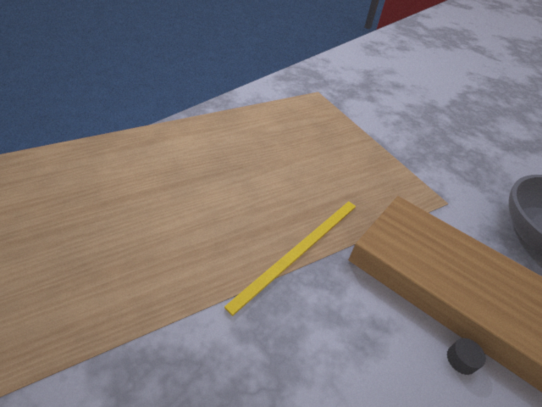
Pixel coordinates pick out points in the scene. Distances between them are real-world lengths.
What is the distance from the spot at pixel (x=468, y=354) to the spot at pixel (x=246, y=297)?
~6.6 inches.
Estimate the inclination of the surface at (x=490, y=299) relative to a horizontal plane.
~0 deg.
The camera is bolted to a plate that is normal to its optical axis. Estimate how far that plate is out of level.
~45 deg.
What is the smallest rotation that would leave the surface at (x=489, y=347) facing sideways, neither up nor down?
~0 deg.
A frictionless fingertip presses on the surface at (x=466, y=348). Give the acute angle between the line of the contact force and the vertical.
~0 deg.
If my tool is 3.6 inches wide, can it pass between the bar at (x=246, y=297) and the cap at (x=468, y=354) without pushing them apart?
Yes.
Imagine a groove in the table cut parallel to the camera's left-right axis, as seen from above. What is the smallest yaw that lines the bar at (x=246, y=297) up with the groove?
~47 deg.
